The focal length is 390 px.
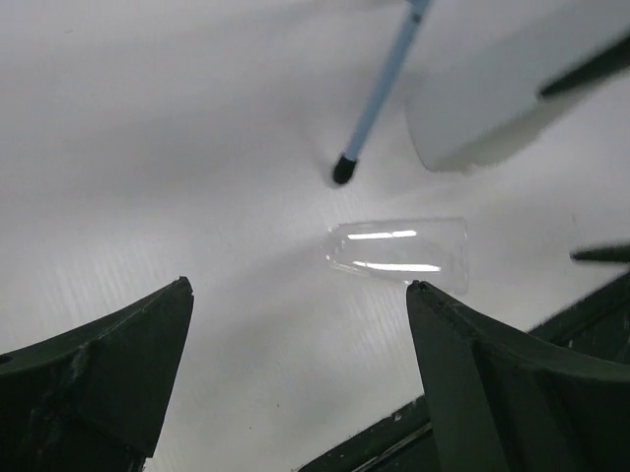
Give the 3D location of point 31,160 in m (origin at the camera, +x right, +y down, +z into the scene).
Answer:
(-0.213, -0.057, 0.288)

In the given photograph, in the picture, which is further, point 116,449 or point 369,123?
point 369,123

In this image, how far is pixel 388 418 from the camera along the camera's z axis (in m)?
0.344

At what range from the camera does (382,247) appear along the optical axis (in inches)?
14.36

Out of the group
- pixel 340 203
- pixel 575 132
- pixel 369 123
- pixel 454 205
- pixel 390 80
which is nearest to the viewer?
pixel 390 80

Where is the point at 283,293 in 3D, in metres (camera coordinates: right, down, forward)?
(-0.027, 0.049, 0.329)

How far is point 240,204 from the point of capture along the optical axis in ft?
1.086

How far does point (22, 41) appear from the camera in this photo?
29.9 centimetres

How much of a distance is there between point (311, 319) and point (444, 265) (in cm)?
14.7

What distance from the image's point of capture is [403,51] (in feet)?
0.910

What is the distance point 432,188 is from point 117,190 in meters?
0.290

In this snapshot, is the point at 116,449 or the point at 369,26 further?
the point at 369,26

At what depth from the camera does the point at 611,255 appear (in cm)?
16.7

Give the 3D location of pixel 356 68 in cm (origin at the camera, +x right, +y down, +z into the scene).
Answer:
(4.2, -16.9, 38.9)

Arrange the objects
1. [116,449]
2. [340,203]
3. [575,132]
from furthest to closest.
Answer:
[575,132]
[340,203]
[116,449]

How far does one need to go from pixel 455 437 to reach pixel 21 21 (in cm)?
40.0

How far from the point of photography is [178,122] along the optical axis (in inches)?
12.85

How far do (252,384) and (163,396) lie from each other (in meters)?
0.204

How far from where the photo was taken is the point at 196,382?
297mm

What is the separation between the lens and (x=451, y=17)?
0.440m

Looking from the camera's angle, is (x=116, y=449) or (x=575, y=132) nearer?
(x=116, y=449)

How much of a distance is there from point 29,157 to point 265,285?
204 mm

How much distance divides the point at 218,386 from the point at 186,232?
0.412 ft
